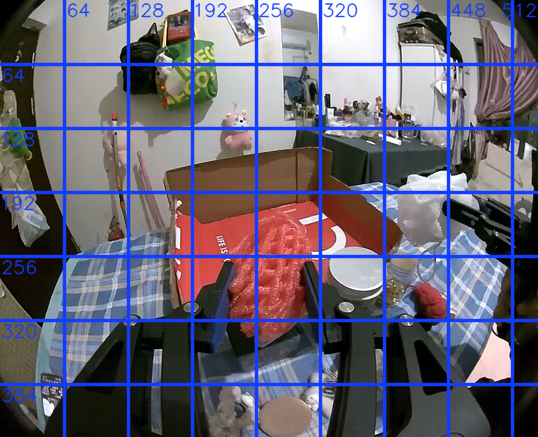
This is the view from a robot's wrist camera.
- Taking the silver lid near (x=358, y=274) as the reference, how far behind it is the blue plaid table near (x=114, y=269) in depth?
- 16 centimeters
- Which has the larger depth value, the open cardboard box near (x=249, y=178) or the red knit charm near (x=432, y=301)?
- the open cardboard box
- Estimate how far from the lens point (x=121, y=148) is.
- 90 centimeters
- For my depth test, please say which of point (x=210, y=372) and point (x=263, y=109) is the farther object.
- point (x=263, y=109)
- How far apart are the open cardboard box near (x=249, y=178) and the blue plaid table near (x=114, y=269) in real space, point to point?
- 34 centimeters
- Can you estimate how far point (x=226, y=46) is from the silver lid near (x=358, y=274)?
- 132 centimeters
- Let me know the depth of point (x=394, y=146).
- 95 centimeters
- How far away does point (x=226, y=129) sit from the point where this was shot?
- 117 centimeters
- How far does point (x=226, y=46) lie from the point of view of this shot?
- 91 centimeters
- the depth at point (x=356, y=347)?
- 5 centimeters
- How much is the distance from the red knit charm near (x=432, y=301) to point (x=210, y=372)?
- 31 centimeters
